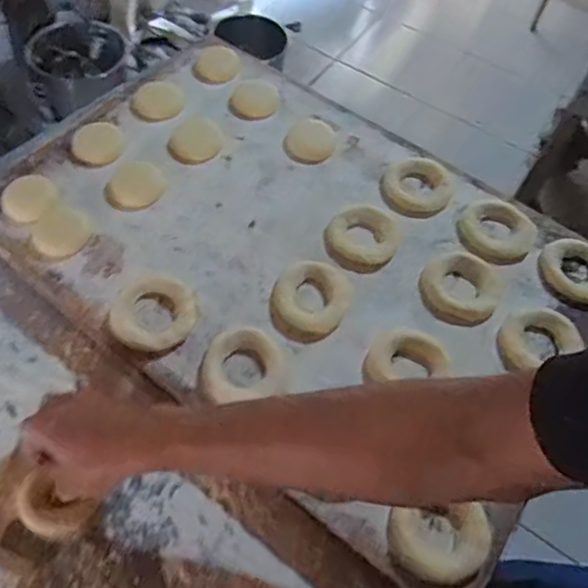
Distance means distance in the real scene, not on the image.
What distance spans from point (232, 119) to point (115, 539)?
470 millimetres

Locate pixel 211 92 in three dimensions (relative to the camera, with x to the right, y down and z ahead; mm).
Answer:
(-105, -257, 730)

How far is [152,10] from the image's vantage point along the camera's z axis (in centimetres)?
200.1

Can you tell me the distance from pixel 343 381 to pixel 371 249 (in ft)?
0.48

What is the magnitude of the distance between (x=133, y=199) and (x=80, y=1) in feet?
3.98

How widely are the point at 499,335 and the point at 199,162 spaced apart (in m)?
0.37

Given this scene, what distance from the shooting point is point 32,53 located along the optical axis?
1654mm

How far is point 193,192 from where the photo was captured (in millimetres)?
648

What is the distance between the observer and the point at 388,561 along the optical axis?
496 millimetres

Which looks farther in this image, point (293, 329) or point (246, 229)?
point (246, 229)

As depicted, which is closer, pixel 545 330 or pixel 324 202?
pixel 545 330

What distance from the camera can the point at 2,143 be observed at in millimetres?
1794

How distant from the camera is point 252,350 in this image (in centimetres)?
55.7

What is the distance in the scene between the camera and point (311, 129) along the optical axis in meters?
0.71

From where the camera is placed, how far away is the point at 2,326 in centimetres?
58.7

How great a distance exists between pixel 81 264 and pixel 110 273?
3.0 centimetres

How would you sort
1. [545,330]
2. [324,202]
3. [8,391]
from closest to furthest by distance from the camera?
[8,391]
[545,330]
[324,202]

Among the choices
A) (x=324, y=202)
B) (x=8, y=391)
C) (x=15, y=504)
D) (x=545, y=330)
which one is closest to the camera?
(x=15, y=504)

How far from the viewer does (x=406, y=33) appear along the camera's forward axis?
2447 millimetres

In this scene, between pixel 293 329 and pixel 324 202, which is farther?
pixel 324 202

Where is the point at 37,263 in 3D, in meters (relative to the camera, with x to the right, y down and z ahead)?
(-0.262, -0.031, 0.587)

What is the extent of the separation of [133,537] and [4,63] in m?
1.75

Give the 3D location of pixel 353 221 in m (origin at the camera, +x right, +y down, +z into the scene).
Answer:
(0.063, -0.079, 0.646)
